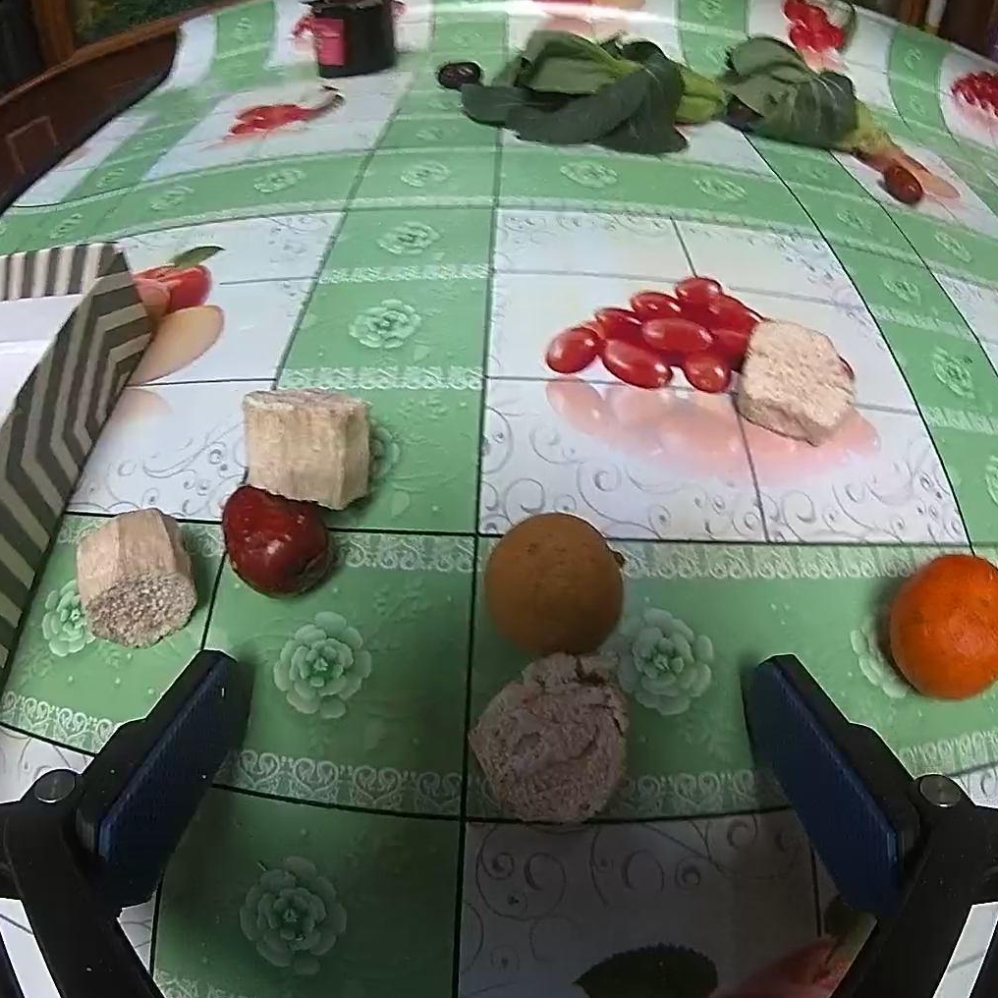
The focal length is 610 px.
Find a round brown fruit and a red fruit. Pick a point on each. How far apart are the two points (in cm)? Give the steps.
Round brown fruit: pixel (555, 584), depth ≈ 10.4 cm
Red fruit: pixel (275, 540), depth ≈ 11.6 cm
Offset across the image ≈ 5.5 cm
Depth offset = 11.6 − 10.4 = 1.2 cm
Total distance = √(offset across the image² + depth offset²) = √(5.5² + 1.2²) = 5.6 cm
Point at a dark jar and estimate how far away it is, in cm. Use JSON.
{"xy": [356, 29], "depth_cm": 30.2}
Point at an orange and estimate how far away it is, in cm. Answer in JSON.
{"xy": [955, 629], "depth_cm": 9.6}
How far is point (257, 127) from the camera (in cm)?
28.3
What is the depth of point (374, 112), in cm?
28.4
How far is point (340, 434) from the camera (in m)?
0.120
